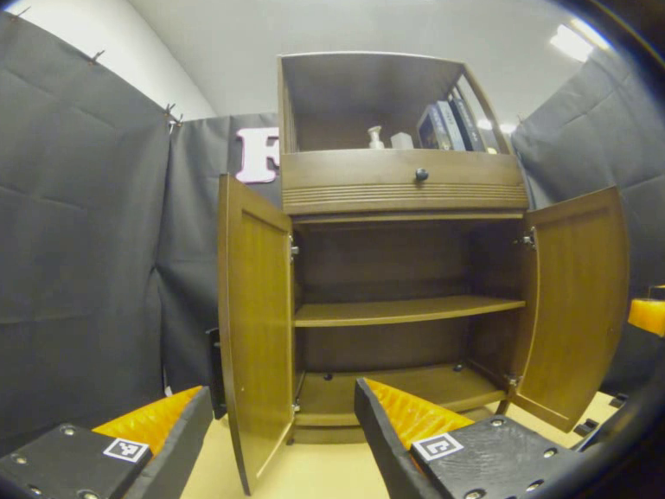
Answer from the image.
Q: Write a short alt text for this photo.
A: Open wooden cabinet seen past gripper fingers
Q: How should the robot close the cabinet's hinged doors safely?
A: Push each door gently inward along its hinge swing, keeping the gripper clear of the gap.
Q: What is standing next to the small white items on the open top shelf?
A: A few books
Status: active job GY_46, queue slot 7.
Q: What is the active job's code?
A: GY_46
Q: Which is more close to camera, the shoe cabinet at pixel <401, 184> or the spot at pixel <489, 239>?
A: The shoe cabinet at pixel <401, 184>, by the look of it.
